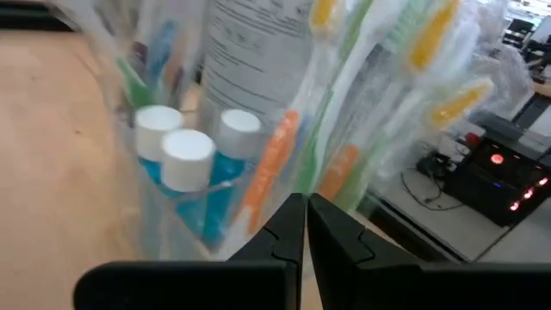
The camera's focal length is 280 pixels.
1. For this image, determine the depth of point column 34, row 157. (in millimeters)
215 mm
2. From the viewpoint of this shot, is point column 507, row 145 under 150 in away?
yes
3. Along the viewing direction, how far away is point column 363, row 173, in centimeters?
12 cm
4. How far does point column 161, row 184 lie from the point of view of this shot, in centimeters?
13 cm
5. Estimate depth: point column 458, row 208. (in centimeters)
187 cm
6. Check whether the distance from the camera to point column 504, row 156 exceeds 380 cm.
no
